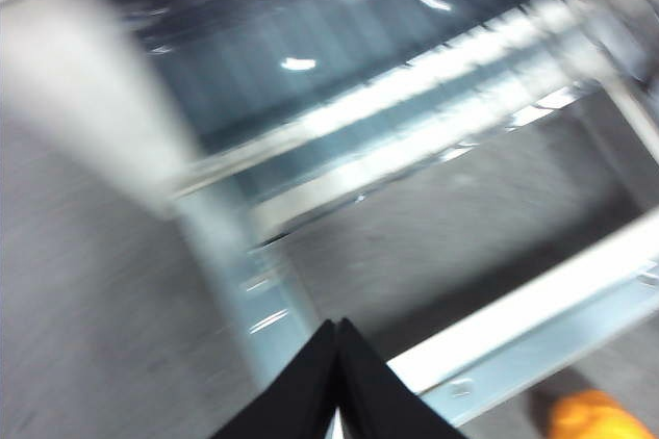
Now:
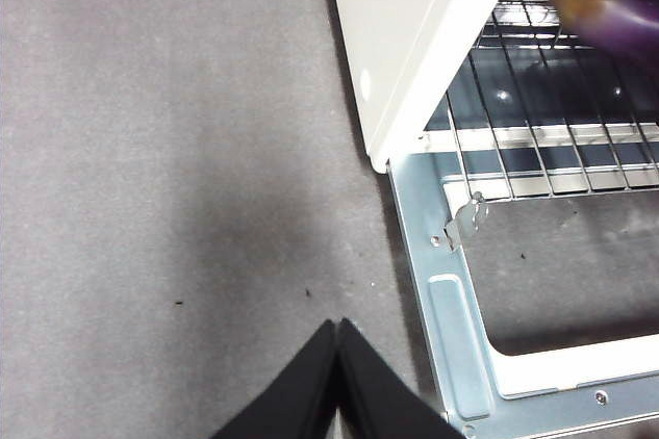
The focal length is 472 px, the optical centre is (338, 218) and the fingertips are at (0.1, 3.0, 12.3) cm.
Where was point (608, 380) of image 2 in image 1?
[468, 364]
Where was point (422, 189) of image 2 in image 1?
[222, 228]
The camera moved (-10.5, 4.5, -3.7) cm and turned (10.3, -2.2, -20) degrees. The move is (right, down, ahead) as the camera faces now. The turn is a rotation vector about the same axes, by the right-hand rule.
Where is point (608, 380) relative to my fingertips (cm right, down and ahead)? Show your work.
Same point in image 1: (468, 364)
Lens distortion: small
Without the rotation = (468, 364) rotated by (-10.3, 2.2, 20) degrees = (420, 508)
Disparity in x = 420 − 608 = -188 px
Pixels from centre = 420 − 338 = 82 px
Depth = (focal length × move right − pixels from centre × move ahead) / disparity = (472 × (-10.5) − 82 × (-3.7)) / (-188) = (-4956 − (-303.4)) / (-188) = -4652.6 / (-188) = 24.7 cm
Right of the camera = (x − centre x) × depth / focal length = (608 − 338) × 24.7 / 472 = 14.1 cm
Down from the camera = (y − centre y) × depth / focal length = (380 − 218) × 24.7 / 472 = 8.5 cm
From the fingertips = (right, down, depth) − fingertips = (14.1, 8.5, 24.7) − (0.1, 3.0, 12.3) = (14.0, 5.5, 12.4) cm
Between the fingers? no
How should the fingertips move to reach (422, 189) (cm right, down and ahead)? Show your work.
Same point in image 1: (222, 228)
Lens distortion: small
Without the rotation = (222, 228) rotated by (-10.3, 2.2, 20) degrees = (228, 274)
Disparity in x = 228 − 422 = -194 px
Pixels from centre = 228 − 338 = -110 px
Depth = (focal length × move right − pixels from centre × move ahead) / disparity = (472 × (-10.5) − (-110) × (-3.7)) / (-194) = (-4956 − 407) / (-194) = -5363 / (-194) = 27.6 cm
Right of the camera = (x − centre x) × depth / focal length = (422 − 338) × 27.6 / 472 = 4.9 cm
Down from the camera = (y − centre y) × depth / focal length = (189 − 218) × 27.6 / 472 = -1.7 cm
From the fingertips = (right, down, depth) − fingertips = (4.9, -1.7, 27.6) − (0.1, 3.0, 12.3) = (4.8, -4.7, 15.3) cm
Between the fingers? no
